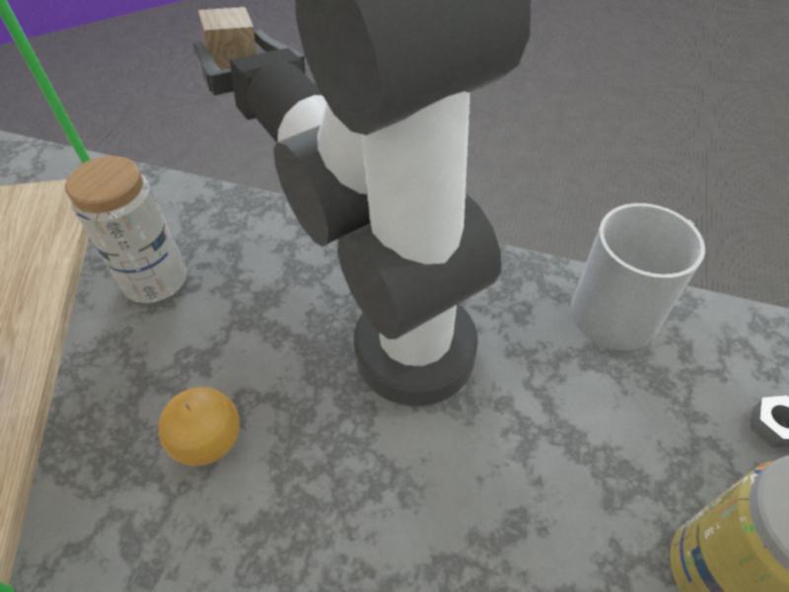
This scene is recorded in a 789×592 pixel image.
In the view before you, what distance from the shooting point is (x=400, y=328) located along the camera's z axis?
43.0cm

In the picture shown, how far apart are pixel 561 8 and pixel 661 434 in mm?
2884

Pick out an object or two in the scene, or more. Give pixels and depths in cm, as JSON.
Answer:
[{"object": "cube", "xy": [227, 35], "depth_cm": 60.3}, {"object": "mug", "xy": [626, 292], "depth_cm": 51.6}]

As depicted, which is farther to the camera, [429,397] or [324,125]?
[429,397]

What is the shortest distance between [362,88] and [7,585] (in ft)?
1.496

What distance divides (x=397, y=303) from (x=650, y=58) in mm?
2681

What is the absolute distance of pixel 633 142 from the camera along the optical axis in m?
2.238

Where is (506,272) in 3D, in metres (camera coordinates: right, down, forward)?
(0.124, -0.026, 0.643)

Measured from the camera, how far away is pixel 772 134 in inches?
88.93

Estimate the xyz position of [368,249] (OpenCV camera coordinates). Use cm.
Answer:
(-1.9, -3.4, 41.9)

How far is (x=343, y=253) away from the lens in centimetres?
46.2

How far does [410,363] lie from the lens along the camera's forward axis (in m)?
0.529

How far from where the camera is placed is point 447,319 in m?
0.493

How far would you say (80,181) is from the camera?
0.522 meters

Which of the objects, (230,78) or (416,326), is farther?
(230,78)

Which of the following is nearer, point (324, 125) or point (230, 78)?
point (324, 125)

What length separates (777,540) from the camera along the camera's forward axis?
0.335 m

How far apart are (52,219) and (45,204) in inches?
1.19
